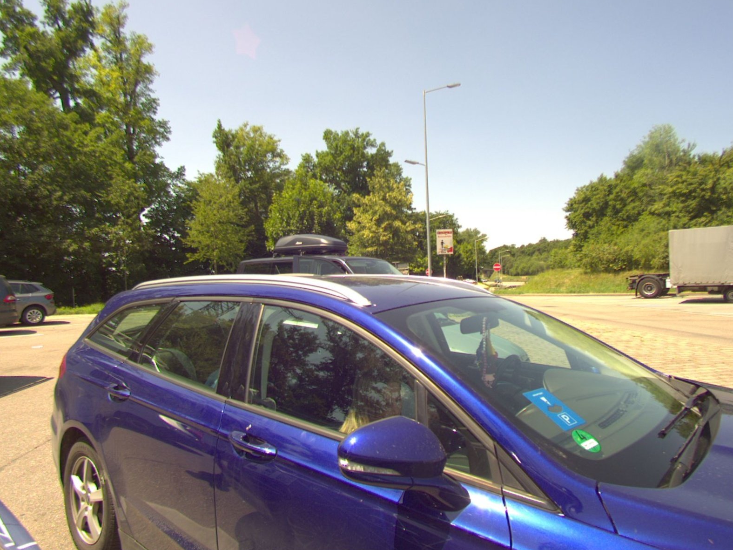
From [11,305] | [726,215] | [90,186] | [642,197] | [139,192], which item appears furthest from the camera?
[642,197]

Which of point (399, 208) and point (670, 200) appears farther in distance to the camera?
point (670, 200)

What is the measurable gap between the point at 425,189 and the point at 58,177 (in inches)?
800

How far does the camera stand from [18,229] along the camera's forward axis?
2422 cm

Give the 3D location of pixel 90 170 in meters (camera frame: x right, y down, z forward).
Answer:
(-17.43, -6.42, 29.01)

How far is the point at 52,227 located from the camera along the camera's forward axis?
2666 cm

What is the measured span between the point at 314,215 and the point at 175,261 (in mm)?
12625

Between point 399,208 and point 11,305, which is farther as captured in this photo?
point 399,208

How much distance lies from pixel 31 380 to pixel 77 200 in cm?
2162

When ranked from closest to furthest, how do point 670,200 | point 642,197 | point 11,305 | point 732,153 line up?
point 11,305 → point 670,200 → point 732,153 → point 642,197

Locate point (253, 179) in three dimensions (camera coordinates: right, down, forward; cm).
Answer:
(-1173, -963, 4778)

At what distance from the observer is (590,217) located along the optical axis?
48.0 meters

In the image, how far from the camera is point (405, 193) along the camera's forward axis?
25.3m

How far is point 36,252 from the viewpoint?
90.6ft

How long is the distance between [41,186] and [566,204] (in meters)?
46.8

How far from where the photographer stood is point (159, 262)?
38.0 meters

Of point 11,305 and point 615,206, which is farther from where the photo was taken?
point 615,206

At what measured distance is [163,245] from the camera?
40408 mm

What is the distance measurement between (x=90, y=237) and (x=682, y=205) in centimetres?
4081

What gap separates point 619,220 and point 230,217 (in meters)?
36.2

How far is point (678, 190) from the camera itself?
127 feet

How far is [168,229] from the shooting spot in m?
37.3

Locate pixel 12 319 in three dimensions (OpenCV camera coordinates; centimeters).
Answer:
(-1019, 125, 1316)
